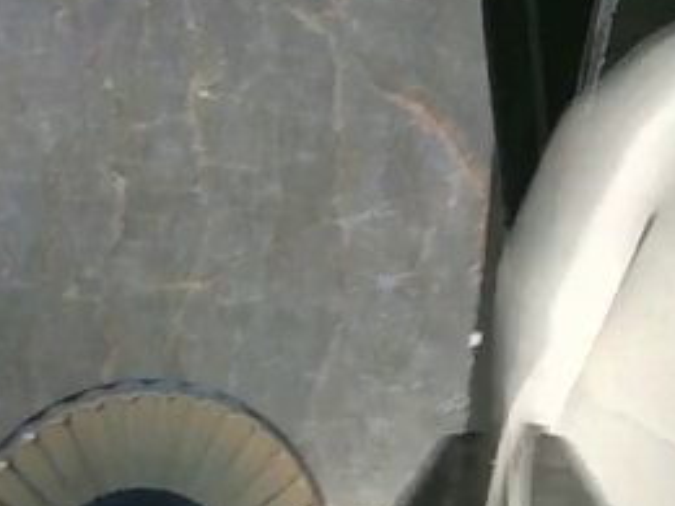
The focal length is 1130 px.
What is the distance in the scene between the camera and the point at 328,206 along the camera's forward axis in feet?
1.879

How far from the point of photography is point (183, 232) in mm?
552

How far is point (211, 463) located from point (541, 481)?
24.7 cm

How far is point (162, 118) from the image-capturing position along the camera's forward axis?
57.6 cm

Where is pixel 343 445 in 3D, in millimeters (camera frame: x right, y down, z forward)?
(5, 90, 523)

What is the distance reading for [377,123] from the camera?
1.960 ft

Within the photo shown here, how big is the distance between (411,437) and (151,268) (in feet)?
0.473

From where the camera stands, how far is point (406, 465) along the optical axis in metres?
0.524

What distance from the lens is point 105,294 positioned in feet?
1.748

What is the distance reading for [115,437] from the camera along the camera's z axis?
34.2 centimetres

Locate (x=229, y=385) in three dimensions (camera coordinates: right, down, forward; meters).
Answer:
(-0.047, 0.061, 0.525)

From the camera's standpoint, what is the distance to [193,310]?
53.7 centimetres

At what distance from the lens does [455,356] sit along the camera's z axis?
1.806ft

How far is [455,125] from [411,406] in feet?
0.527

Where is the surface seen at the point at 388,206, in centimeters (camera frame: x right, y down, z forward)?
(2.8, -2.3, 57.9)
